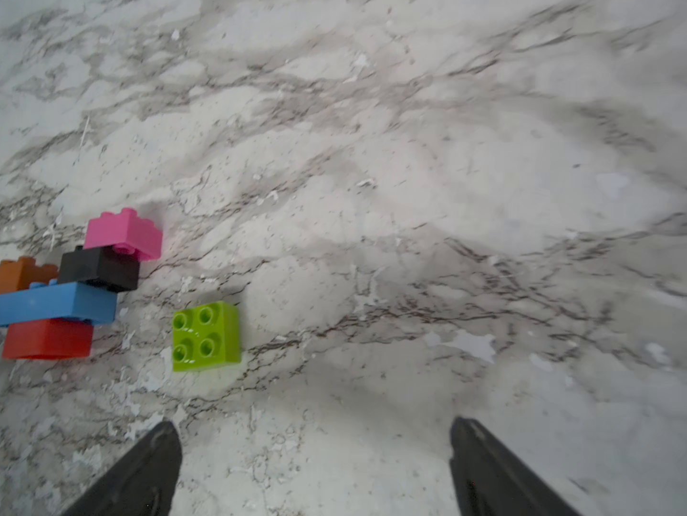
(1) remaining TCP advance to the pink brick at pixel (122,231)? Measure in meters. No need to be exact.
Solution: About 0.12 meters.
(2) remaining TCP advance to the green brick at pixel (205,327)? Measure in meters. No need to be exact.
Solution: About 0.08 meters.
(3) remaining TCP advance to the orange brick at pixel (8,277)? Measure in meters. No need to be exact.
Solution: About 0.12 meters.
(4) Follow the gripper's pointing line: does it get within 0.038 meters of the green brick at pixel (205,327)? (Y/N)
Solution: N.
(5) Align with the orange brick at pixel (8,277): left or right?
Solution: Left.
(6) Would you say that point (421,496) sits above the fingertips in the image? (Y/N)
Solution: N.
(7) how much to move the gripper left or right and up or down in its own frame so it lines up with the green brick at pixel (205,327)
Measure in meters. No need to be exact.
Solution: Left: 0.06 meters, then down: 0.02 meters.
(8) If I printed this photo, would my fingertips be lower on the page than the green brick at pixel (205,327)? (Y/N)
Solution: Y.
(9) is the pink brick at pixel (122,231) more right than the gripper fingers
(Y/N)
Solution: N.
